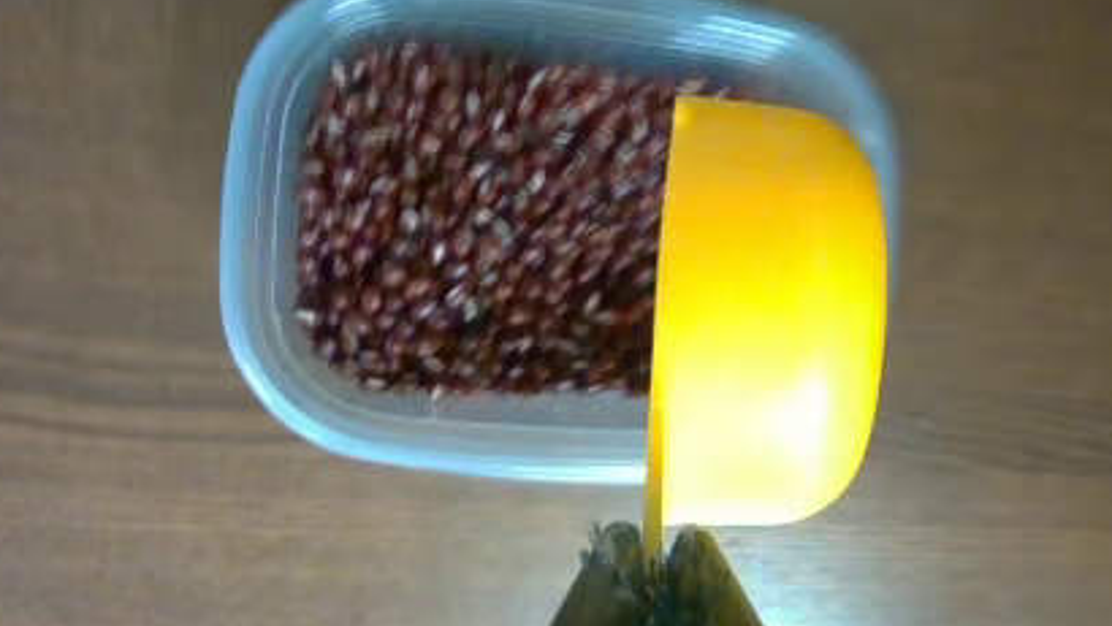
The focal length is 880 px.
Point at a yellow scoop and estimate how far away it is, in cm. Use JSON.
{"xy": [768, 331], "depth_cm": 9.3}
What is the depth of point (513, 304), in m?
0.24
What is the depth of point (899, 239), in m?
0.31
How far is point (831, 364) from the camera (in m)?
0.10
